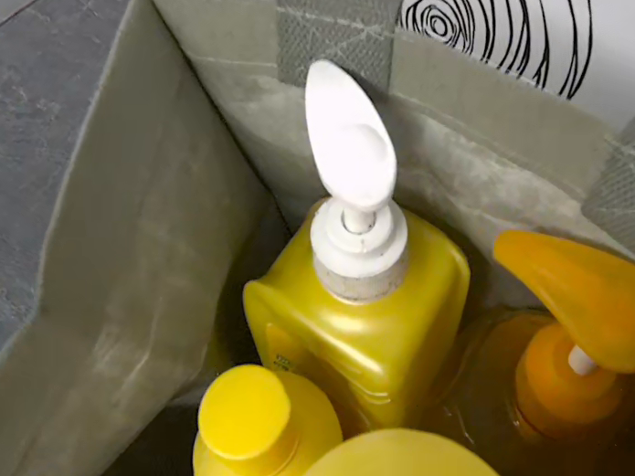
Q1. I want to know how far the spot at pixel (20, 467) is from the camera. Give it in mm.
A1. 197 mm from the camera.

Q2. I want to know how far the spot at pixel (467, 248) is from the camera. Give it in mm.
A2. 239 mm from the camera.

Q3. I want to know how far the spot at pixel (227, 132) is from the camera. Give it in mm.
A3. 259 mm from the camera.

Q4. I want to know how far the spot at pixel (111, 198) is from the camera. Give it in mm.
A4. 206 mm from the camera.

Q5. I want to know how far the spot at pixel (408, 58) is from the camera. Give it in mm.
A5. 186 mm from the camera.

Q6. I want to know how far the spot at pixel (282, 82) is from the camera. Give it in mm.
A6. 218 mm from the camera.

